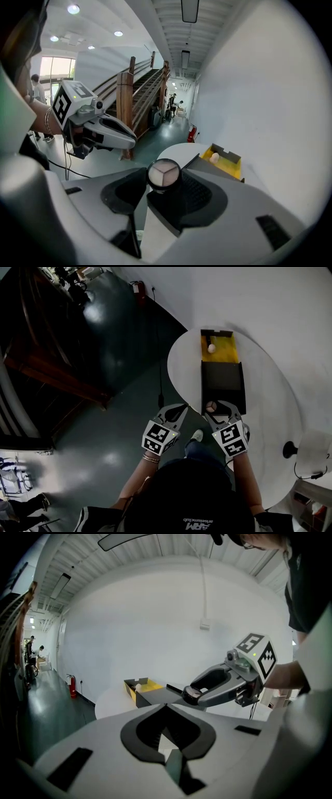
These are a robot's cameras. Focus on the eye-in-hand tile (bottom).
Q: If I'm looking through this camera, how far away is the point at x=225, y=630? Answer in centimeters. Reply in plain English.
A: From the lens, the point at x=225, y=630 is about 59.6 centimeters away.
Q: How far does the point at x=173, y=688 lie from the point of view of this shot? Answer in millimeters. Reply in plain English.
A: The point at x=173, y=688 has a depth from the camera of 423 millimeters.
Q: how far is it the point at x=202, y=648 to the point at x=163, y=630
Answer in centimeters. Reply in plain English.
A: The direct distance between the point at x=202, y=648 and the point at x=163, y=630 works out to 39.5 centimeters.
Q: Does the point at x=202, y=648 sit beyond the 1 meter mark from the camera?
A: No.
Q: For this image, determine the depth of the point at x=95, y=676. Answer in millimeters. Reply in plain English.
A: The camera sees the point at x=95, y=676 at a depth of 900 millimeters.
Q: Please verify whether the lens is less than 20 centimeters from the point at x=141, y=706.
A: No.
